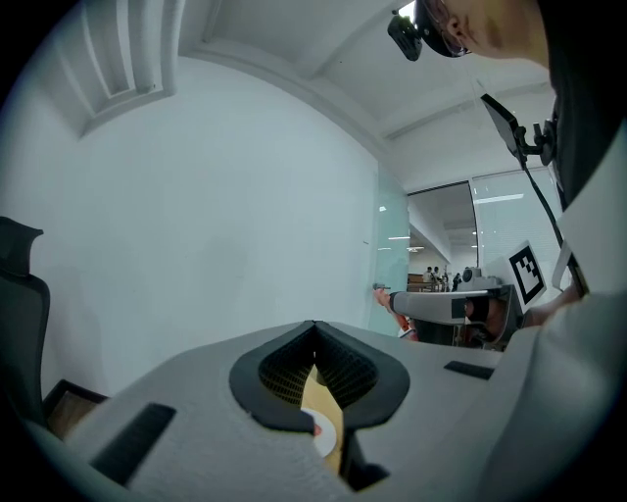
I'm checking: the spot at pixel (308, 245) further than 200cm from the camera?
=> Nope
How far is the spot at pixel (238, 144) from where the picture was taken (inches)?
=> 29in
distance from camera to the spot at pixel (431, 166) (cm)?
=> 168cm
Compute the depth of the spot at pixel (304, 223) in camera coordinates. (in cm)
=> 97cm
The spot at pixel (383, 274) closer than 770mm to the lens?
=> Nope
